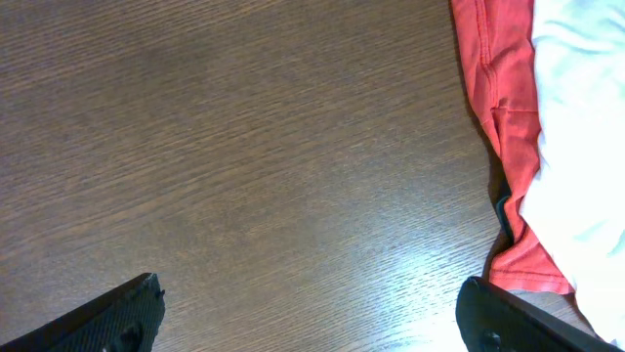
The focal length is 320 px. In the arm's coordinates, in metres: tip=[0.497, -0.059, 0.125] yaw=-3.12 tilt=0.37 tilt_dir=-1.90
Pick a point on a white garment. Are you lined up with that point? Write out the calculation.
White garment: at (573, 201)
Going straight down, the gripper lands at: (285, 209)
Error right in the picture ≈ 0.211 m
Error up in the picture ≈ 0.005 m
Picture right, in the arm's axes = (cos(yaw), sin(yaw)) = (cos(-3.12), sin(-3.12)) = (-1.000, -0.022)
Picture up, in the arm's axes = (-sin(yaw), cos(yaw)) = (0.022, -1.000)
Move = error right × picture right + error up × picture up = 0.211 × (-1.000, -0.022) + 0.005 × (0.022, -1.000) = (-0.211, -0.010) m
Target = tip + move = (0.497, -0.059) + (-0.211, -0.010) = (0.286, -0.069) m
Length of the move = √((-0.211)² + (-0.010)²) = 0.211 m
Lined up (within 0.02 m)? 0.211 ≥ 0.02, so no
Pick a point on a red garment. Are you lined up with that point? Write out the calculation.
Red garment: at (493, 21)
Going straight down, the gripper lands at: (285, 209)
Error right in the picture ≈ 0.147 m
Error up in the picture ≈ 0.135 m
Picture right, in the arm's axes = (cos(yaw), sin(yaw)) = (cos(-3.12), sin(-3.12)) = (-1.000, -0.022)
Picture up, in the arm's axes = (-sin(yaw), cos(yaw)) = (0.022, -1.000)
Move = error right × picture right + error up × picture up = 0.147 × (-1.000, -0.022) + 0.135 × (0.022, -1.000) = (-0.144, -0.138) m
Target = tip + move = (0.497, -0.059) + (-0.144, -0.138) = (0.353, -0.197) m
Length of the move = √((-0.144)² + (-0.138)²) = 0.199 m
Lined up (within 0.02 m)? 0.199 ≥ 0.02, so no
